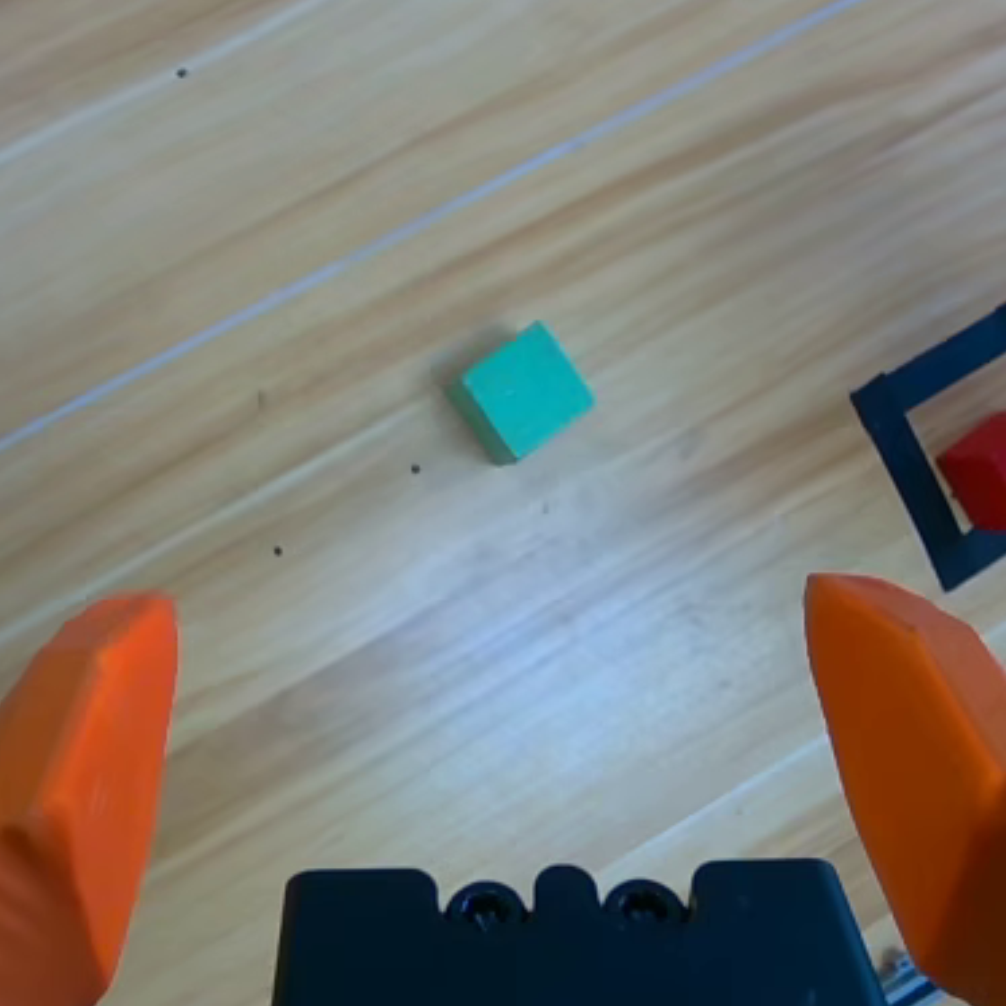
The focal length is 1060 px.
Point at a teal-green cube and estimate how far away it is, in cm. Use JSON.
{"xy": [523, 394], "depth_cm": 41.1}
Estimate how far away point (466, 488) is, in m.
0.451
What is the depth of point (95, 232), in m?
0.425
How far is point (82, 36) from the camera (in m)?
0.421
